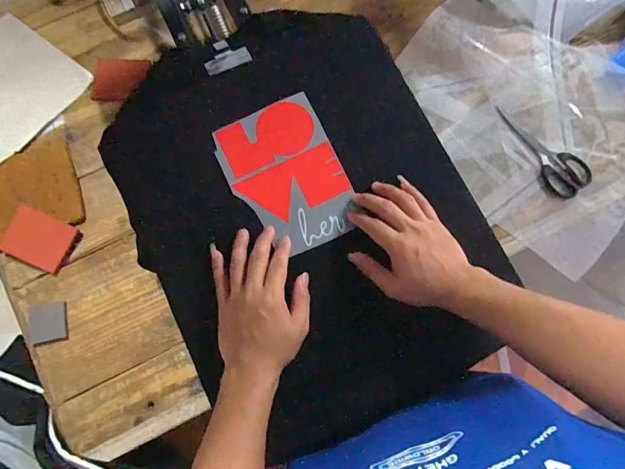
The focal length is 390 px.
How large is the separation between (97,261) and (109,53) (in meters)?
0.377

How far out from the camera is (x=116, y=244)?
62.2 centimetres

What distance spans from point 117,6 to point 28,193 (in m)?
0.374

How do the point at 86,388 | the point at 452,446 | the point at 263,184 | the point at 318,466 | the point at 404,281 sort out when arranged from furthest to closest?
the point at 86,388
the point at 263,184
the point at 404,281
the point at 318,466
the point at 452,446

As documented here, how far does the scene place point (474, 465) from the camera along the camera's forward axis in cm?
28.1

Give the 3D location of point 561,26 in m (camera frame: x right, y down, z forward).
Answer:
(0.427, -0.356, 0.665)

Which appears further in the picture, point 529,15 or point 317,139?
point 529,15

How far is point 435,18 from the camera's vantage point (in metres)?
0.667

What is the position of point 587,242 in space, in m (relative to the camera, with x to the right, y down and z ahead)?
(0.442, 0.012, 0.623)

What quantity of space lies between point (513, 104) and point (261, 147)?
457mm

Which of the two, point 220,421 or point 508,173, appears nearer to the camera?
point 220,421

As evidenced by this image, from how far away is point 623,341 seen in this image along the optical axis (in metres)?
0.320

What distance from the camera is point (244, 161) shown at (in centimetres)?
50.4

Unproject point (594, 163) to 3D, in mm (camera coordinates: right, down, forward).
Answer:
(472, -119, 649)

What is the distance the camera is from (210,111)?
550 mm

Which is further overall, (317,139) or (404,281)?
(317,139)

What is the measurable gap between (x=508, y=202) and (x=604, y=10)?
0.358 meters

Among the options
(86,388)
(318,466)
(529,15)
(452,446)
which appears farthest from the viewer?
(529,15)

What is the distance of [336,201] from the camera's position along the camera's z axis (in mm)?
493

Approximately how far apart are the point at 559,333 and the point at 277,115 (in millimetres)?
401

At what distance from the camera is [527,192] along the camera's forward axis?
637mm

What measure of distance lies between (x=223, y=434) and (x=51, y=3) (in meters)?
0.829

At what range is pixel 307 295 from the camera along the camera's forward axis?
1.498 ft
